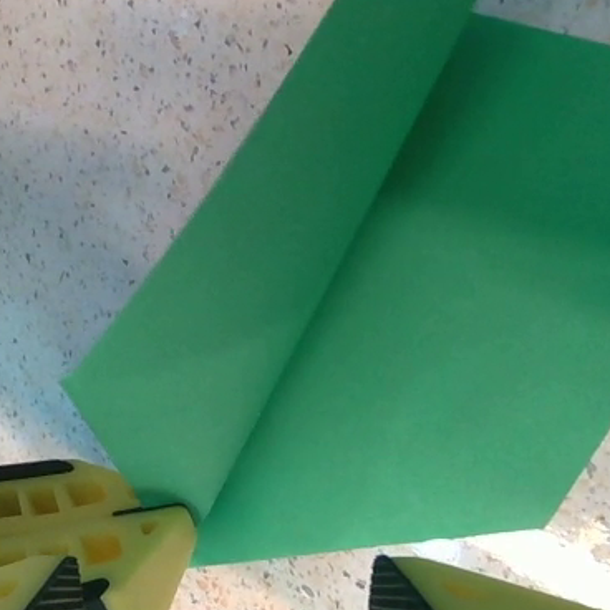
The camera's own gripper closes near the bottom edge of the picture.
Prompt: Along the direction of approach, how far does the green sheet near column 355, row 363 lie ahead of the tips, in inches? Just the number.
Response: 3.4

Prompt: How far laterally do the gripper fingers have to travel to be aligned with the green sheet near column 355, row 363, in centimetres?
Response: right by 3.5

